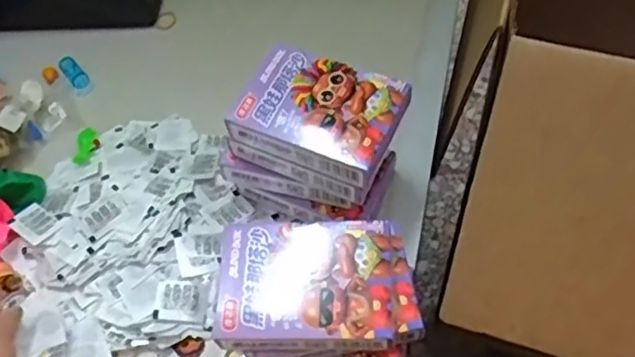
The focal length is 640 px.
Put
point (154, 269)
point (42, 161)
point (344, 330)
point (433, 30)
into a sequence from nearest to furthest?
point (344, 330) → point (154, 269) → point (42, 161) → point (433, 30)

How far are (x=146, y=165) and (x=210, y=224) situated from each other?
2.93 inches

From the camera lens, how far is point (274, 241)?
348 millimetres

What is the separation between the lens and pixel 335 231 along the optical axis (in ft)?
1.143

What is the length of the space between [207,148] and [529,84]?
231 mm

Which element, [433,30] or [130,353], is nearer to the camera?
[130,353]

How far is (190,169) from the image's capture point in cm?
45.1

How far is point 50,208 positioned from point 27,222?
0.017 m

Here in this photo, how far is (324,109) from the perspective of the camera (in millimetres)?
368

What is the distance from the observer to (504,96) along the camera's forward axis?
363 mm

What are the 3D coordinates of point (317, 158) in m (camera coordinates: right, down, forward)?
(0.000, -0.011, 0.361)

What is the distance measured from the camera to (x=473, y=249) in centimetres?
38.1

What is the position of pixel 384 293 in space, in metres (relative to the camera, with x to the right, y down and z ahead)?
(0.035, 0.059, 0.327)

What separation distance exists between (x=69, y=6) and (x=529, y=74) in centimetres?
39.0

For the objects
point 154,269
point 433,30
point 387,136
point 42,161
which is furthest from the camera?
point 433,30

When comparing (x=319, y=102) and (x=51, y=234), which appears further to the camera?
(x=51, y=234)

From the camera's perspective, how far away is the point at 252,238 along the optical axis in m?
0.349

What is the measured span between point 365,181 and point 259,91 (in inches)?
3.31

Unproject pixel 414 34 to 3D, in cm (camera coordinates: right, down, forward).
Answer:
(8.2, -12.2, 53.7)

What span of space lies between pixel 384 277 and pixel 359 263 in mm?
14

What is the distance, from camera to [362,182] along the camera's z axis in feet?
1.180

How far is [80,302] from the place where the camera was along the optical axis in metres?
0.400

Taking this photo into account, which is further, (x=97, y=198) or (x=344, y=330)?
(x=97, y=198)
